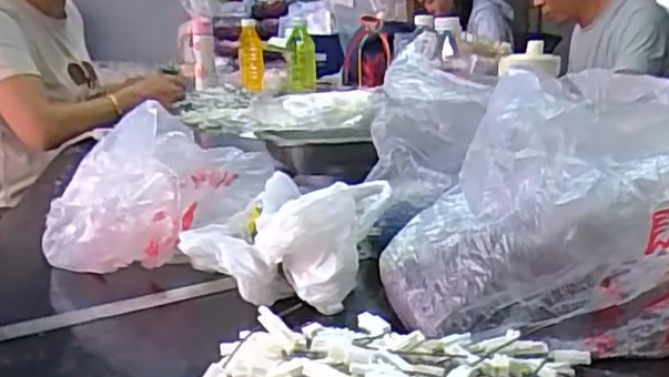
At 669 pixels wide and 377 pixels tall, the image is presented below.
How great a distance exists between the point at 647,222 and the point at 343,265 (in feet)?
0.75

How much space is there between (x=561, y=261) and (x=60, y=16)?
1.76 meters

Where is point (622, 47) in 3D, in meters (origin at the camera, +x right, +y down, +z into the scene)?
(0.867, -0.427, 2.084)

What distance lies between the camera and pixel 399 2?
2651 millimetres

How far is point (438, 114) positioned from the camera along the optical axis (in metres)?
0.67

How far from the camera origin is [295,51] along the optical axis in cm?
228.1

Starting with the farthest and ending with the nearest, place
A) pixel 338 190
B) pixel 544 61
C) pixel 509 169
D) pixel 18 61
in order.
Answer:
pixel 18 61 > pixel 544 61 > pixel 338 190 > pixel 509 169

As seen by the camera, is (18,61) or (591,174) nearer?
(591,174)

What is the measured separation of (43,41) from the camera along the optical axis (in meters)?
1.83

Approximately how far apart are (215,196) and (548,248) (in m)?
0.36

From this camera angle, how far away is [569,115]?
20.36 inches

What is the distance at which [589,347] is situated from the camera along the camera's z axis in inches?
18.76

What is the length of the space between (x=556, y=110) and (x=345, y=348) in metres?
0.24

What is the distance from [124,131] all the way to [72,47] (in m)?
1.26

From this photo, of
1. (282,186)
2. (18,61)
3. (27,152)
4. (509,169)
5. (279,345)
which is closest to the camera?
(279,345)

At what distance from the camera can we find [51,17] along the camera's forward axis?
1.90m

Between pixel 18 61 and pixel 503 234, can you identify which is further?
pixel 18 61

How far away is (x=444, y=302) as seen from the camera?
0.49 m

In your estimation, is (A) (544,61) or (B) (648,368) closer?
(B) (648,368)

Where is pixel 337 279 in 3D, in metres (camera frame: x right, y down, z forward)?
(0.003, 0.072, 0.559)

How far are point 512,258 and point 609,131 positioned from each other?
9.85 inches

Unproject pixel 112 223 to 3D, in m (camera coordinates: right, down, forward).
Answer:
(-0.192, 0.031, 0.637)

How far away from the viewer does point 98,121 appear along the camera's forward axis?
1556 mm
